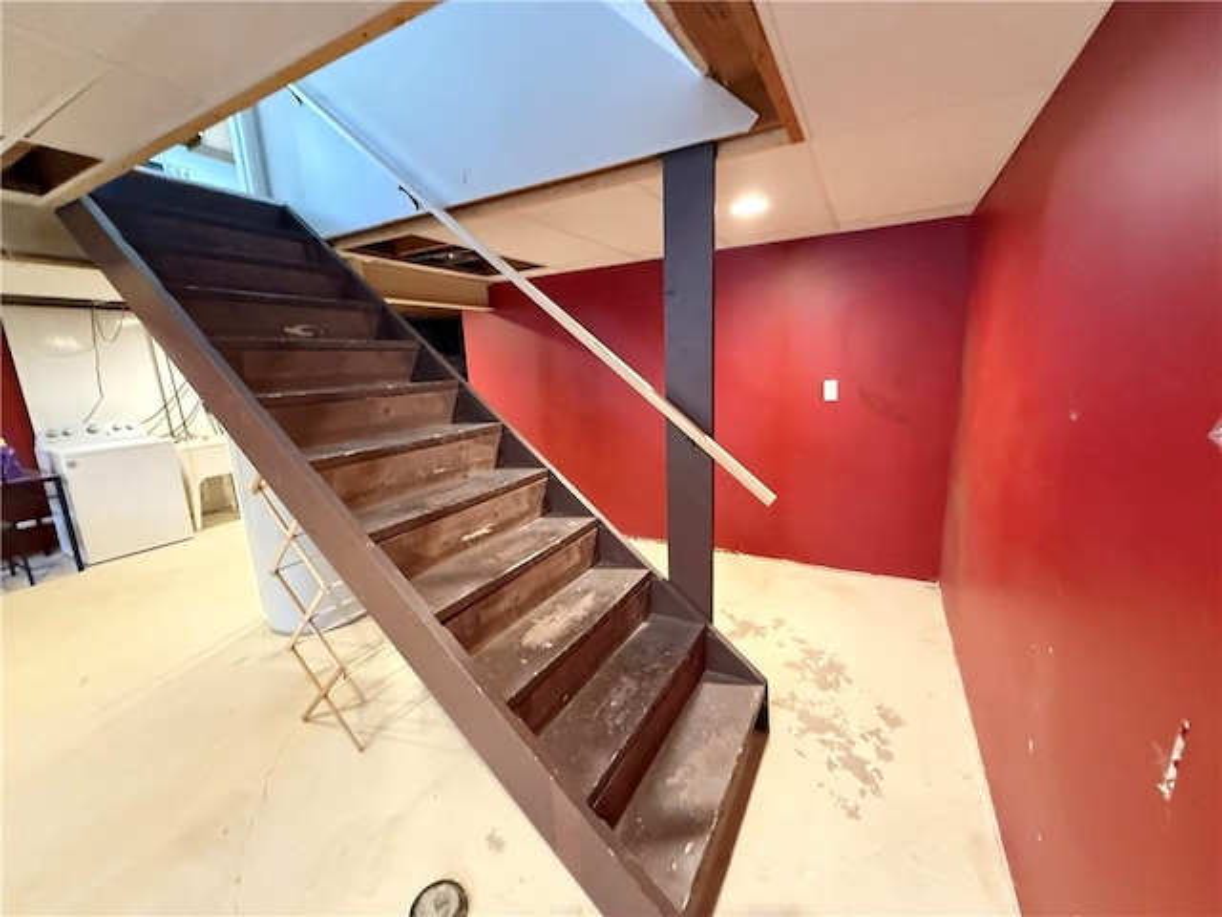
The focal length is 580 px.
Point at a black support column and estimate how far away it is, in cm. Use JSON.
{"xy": [690, 365], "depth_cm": 200.2}
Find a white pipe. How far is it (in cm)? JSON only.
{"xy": [550, 308], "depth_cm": 202.1}
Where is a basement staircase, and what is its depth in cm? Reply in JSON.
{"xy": [455, 539], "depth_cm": 191.8}
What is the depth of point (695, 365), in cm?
199.0
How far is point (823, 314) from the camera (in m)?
2.949
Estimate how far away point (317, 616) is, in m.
2.731
